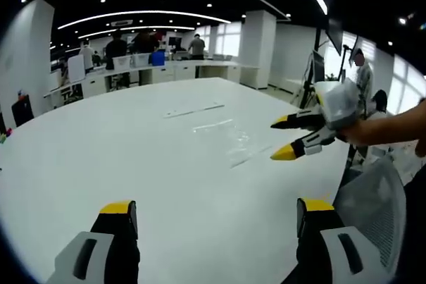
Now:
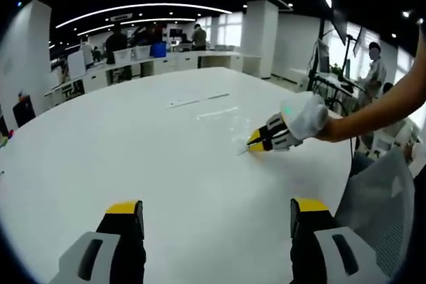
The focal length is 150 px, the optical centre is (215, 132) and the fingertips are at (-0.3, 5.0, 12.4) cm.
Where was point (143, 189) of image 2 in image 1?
[138, 192]
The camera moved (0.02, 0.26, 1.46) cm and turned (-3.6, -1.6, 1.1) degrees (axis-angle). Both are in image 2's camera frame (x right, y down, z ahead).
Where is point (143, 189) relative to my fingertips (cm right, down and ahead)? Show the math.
Same point in image 1: (138, 192)
Lens distortion: too large to triangulate
Depth ~ 24.5 cm
Right of the camera ~ -13.7 cm
Down from the camera ~ 10.8 cm
Offset = (right, down, depth) - fingertips = (-13.7, 10.8, 24.5) - (-0.3, 5.0, 12.4) = (-13.4, 5.8, 12.1) cm
Between the fingers? no
